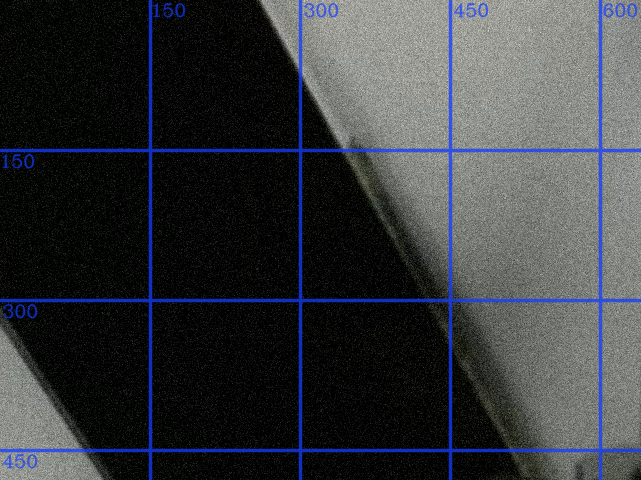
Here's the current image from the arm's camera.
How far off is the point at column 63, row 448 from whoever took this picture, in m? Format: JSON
{"answer_m": 0.225}
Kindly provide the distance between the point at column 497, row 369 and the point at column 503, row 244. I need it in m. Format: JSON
{"answer_m": 0.025}
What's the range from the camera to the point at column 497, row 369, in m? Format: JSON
{"answer_m": 0.209}
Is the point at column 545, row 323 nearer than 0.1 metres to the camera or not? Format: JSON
{"answer": false}
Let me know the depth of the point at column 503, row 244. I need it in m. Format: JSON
{"answer_m": 0.205}
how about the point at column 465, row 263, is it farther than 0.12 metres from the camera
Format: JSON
{"answer": true}
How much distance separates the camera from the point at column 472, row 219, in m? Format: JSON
{"answer_m": 0.205}
